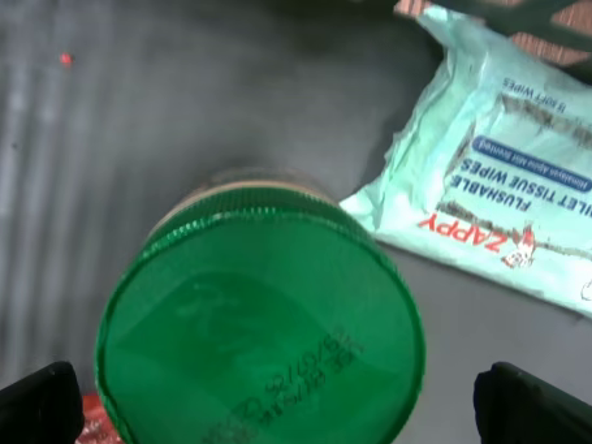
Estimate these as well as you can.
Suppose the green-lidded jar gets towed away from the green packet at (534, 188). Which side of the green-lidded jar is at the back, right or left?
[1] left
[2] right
2
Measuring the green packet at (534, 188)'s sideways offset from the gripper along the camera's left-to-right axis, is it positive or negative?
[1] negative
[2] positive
2
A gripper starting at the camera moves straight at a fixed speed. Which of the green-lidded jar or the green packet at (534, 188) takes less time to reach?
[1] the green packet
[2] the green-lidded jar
2
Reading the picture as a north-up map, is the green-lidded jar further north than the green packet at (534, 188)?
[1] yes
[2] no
2
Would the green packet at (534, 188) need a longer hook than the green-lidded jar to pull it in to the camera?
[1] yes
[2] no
1
